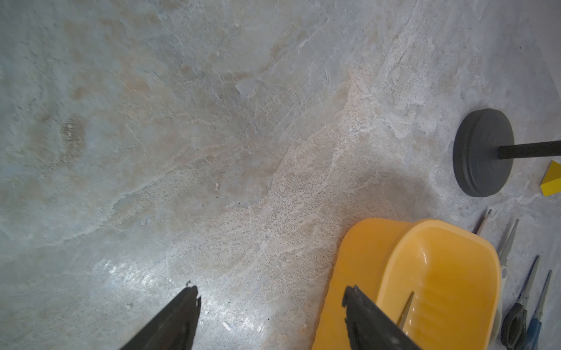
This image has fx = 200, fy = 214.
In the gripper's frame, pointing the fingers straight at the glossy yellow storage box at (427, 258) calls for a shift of 7.2 inches to the right and 3.7 inches down.
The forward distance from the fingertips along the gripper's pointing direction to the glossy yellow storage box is 4.3 inches.
